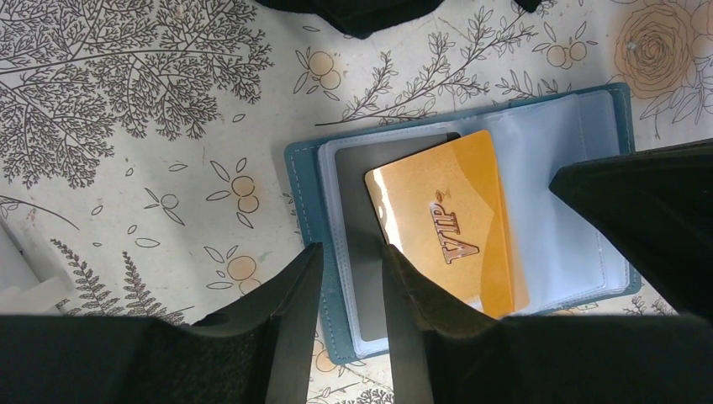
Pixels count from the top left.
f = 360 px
Which direction and how far sideways to align the fingertips with the gold card? Tell me briefly.

Just about 3.5 cm to the right.

What distance along the pointing axis separates the jaws from the gold card? Tell me briefly.

The gold card: 1.9 cm.

